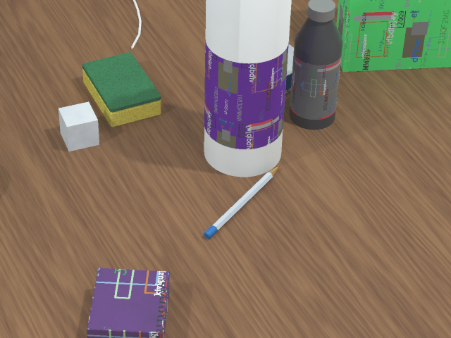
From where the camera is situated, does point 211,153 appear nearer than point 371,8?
Yes

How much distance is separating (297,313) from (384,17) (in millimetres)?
432

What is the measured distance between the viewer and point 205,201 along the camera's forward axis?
1.313 m

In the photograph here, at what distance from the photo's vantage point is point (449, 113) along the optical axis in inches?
56.73

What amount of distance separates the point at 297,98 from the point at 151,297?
344 millimetres

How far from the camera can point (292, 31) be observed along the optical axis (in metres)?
1.565

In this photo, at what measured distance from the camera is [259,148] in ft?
4.340

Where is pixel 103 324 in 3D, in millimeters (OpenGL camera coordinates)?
(-115, -147, -1136)

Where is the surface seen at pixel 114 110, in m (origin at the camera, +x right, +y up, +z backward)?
(-0.128, 0.067, -1.390)

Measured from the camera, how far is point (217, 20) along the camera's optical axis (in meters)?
1.226

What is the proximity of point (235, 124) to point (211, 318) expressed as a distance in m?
0.227

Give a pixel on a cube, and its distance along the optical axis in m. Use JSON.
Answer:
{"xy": [79, 126], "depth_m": 1.354}

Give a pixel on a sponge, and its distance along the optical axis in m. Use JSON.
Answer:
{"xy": [121, 89], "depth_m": 1.415}

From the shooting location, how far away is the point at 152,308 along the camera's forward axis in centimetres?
115.2

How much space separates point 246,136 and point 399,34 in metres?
0.280

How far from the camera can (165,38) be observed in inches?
60.89

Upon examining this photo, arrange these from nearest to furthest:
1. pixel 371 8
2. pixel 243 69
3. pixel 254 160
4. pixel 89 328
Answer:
pixel 89 328 → pixel 243 69 → pixel 254 160 → pixel 371 8

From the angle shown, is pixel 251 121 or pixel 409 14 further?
pixel 409 14

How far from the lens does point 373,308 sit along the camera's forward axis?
1199 millimetres
